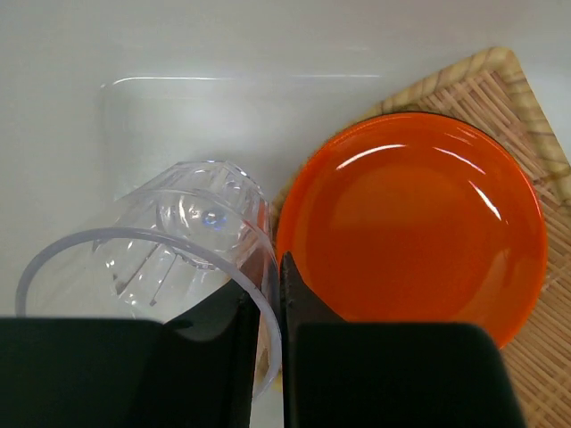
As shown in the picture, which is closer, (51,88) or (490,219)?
(51,88)

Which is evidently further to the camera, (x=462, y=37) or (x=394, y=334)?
(x=462, y=37)

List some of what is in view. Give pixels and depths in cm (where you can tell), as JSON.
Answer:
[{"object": "orange plate", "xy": [411, 222], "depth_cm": 21.1}, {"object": "clear cup", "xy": [178, 240]}, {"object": "woven basket tray", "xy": [500, 89], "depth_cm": 19.3}]

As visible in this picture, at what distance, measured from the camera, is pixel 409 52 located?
214mm

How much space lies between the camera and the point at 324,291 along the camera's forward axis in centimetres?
21.5

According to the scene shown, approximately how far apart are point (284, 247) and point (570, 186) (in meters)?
0.177

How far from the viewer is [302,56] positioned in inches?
8.08

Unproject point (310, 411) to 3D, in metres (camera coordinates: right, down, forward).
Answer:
(0.002, 0.016, 0.029)

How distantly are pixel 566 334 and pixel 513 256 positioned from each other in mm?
60

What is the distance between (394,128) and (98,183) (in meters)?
0.175

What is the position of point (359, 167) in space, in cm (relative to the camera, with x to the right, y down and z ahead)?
(4.4, -2.9, 20.5)

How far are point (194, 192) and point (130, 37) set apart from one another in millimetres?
93

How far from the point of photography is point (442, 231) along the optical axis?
214 millimetres

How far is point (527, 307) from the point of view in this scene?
0.217 meters

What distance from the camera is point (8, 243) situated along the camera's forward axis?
203 millimetres

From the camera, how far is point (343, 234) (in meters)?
0.213

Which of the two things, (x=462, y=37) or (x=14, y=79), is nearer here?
(x=14, y=79)

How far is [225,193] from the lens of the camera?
0.208 metres
